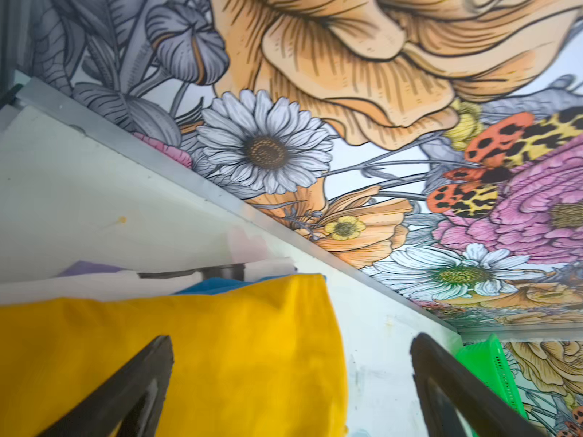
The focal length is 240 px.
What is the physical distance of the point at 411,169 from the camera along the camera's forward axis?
0.812ft

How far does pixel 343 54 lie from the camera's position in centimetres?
16.1

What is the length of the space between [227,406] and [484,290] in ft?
1.968

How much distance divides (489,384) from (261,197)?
2.324 ft

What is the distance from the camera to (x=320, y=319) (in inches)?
8.03

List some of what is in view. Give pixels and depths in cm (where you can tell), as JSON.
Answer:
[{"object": "yellow t-shirt", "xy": [179, 359]}, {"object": "bright green perforated basket", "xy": [490, 363], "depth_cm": 60.3}]

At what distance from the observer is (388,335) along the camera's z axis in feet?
1.454

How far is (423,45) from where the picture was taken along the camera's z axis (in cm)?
15.4

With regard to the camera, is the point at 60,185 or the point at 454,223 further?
the point at 454,223

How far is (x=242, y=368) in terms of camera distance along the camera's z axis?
148 millimetres

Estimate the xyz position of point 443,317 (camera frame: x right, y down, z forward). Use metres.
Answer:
(0.476, 0.288, 0.772)

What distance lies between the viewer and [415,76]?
170 millimetres

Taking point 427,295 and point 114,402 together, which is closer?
point 114,402

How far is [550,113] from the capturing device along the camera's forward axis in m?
0.188

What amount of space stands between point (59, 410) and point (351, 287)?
350 millimetres

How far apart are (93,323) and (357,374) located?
0.327 metres

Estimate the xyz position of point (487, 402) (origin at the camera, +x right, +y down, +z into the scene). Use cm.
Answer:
(5.0, 4.4, 6.4)

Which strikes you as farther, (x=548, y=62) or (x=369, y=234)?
(x=369, y=234)
